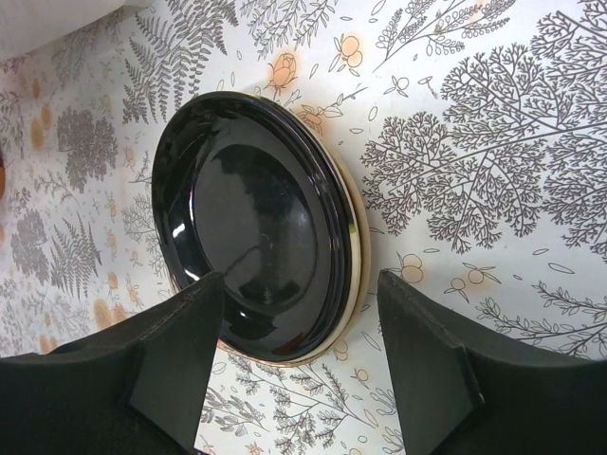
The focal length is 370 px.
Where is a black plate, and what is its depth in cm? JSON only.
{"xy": [251, 208], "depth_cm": 20.9}
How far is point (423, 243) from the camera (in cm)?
18.2
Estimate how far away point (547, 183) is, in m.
0.148
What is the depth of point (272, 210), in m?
0.201
